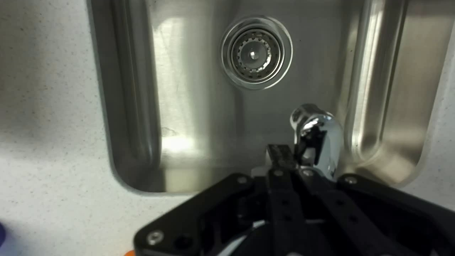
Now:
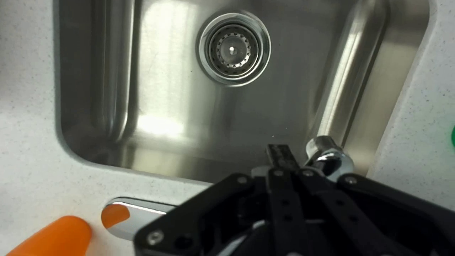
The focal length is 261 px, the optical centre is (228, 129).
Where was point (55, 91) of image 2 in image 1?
[105, 129]
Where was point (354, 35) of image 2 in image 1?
[375, 15]
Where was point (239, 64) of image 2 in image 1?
[262, 67]
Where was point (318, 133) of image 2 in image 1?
[354, 120]
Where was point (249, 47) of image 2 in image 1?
[268, 48]
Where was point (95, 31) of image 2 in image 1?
[122, 63]
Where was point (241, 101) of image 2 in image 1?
[272, 103]
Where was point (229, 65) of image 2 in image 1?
[251, 70]
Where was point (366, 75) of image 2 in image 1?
[394, 53]
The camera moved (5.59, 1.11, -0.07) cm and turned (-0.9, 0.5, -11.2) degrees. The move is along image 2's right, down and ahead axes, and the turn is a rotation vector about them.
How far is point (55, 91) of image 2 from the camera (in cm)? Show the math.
Same point in image 1: (105, 129)
Lens distortion: small
With the camera's turn undone = (105, 129) rotated by (0.9, -0.5, 11.2) degrees = (105, 101)
Parallax in x = 105 - 55 = 50 px
Pixels from centre = 105 - 228 = -123 px
Depth = (focal length · move right - pixels from centre · move ahead) / parallax = (261 · 5.59 - (-123) · (-0.07)) / 50 = (1458.99 - 8.61) / 50 = 1450.38 / 50 = 29.0 cm
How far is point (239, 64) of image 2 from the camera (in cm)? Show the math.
Same point in image 1: (262, 67)
Lens distortion: small
With the camera's turn undone = (262, 67) rotated by (0.9, -0.5, 11.2) degrees = (272, 70)
Parallax in x = 272 - 239 = 33 px
Pixels from centre = 272 - 228 = 44 px
Depth = (focal length · move right - pixels from centre · move ahead) / parallax = (261 · 5.59 - 44 · (-0.07)) / 33 = (1458.99 - (-3.08)) / 33 = 1462.07 / 33 = 44.3 cm
